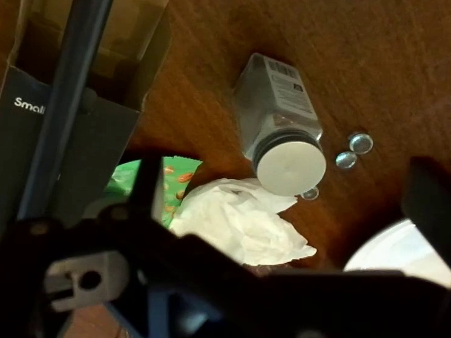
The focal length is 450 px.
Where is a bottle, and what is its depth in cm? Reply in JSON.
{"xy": [275, 100], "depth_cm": 28.9}
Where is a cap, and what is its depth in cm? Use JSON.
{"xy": [290, 169], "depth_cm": 27.2}
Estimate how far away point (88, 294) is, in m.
0.114
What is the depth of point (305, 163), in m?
0.269
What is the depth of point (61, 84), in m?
0.247
